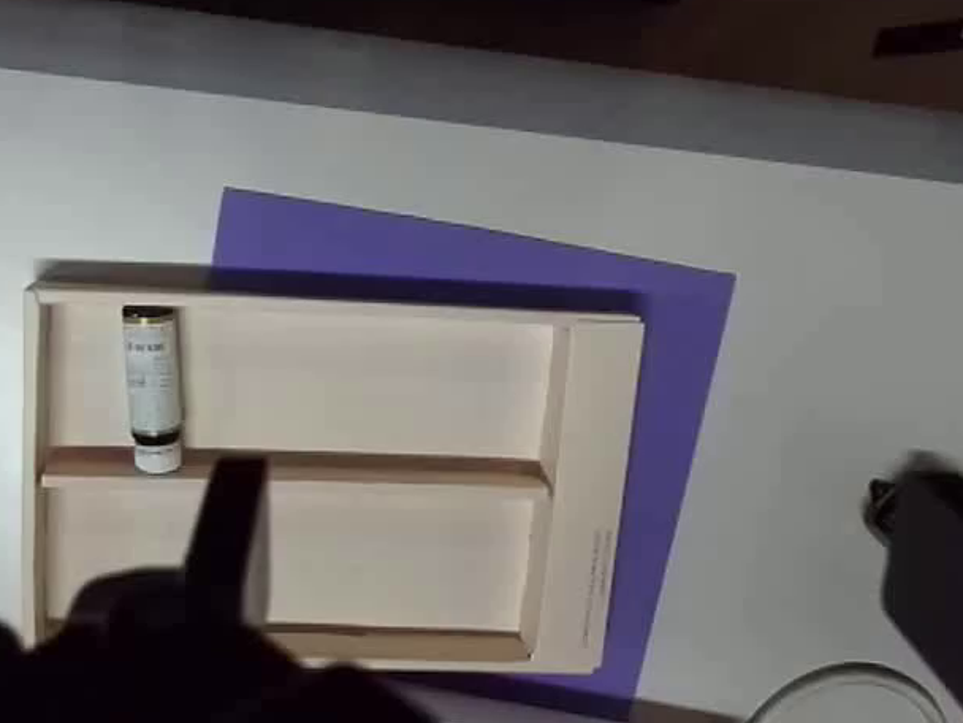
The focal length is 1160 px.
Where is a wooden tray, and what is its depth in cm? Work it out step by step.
Pixel: (436, 414)
Edge pixels: (30, 462), (620, 497)
Size in the image = √((620 - 30)² + (497 - 462)²) = 591 px
Physical size ≈ 28.9 cm
Distance = focal length × physical size / size in the image = 1160 × 28.9 / 591 = 56.7 cm
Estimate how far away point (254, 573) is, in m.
0.136
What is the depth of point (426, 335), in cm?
56.9
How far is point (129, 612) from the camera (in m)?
0.115
